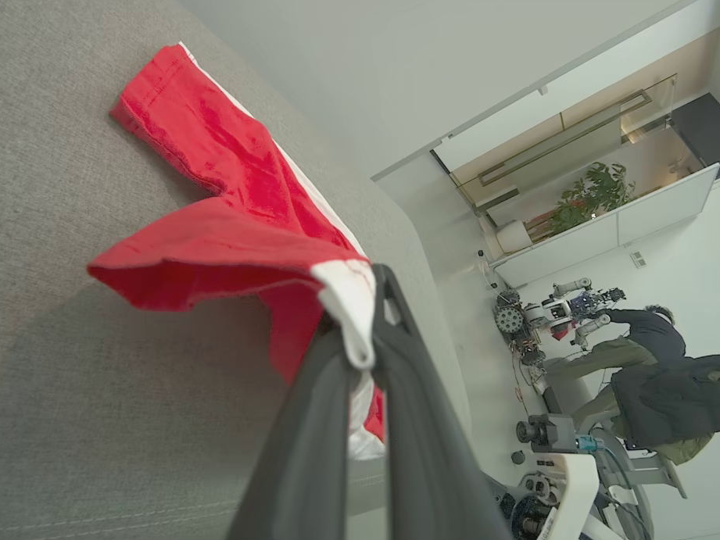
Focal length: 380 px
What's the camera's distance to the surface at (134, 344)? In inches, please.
roughly 8.2 inches

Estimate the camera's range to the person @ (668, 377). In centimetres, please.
roughly 158.8 centimetres

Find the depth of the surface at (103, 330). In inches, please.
roughly 7.7 inches

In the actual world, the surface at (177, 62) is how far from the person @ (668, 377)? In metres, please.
roughly 2.032 metres

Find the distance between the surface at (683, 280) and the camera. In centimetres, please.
roughly 286.7 centimetres

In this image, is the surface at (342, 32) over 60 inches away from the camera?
no

